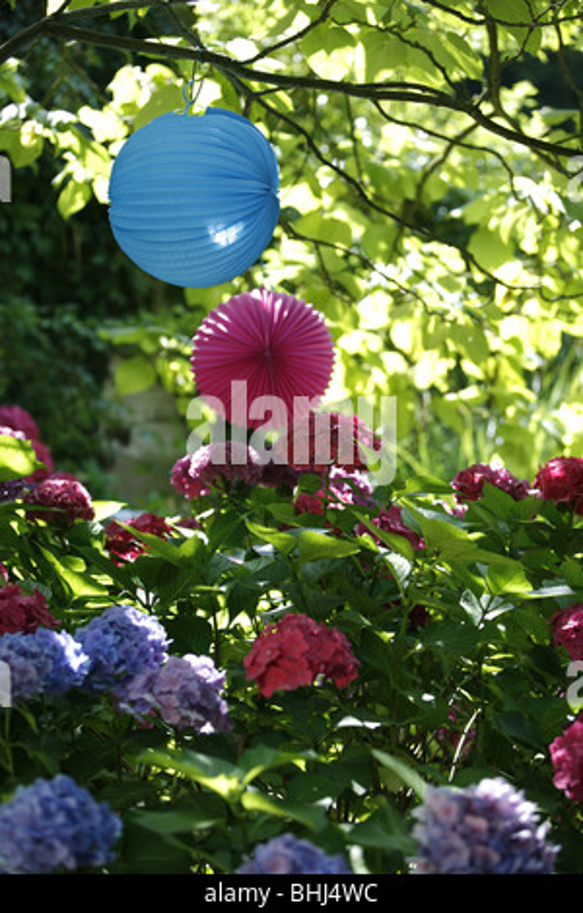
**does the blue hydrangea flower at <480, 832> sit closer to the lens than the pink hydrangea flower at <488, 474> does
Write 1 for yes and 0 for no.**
1

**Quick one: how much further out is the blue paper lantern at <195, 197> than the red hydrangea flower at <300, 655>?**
About 0.47 meters.

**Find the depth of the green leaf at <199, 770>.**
About 1.73 meters.

